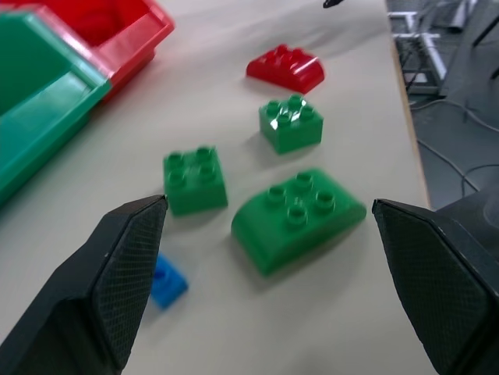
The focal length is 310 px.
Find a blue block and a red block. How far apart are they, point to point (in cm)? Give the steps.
Blue block: pixel (170, 285), depth ≈ 13.1 cm
Red block: pixel (293, 69), depth ≈ 23.9 cm
Gap across the image ≈ 15.0 cm
Depth gap = 23.9 − 13.1 = 10.8 cm
Straight-line distance = √(gap across the image² + depth gap²) = √(15.0² + 10.8²) = 18.5 cm
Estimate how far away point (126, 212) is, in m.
0.08
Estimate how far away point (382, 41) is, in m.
0.28
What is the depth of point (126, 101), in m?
0.26
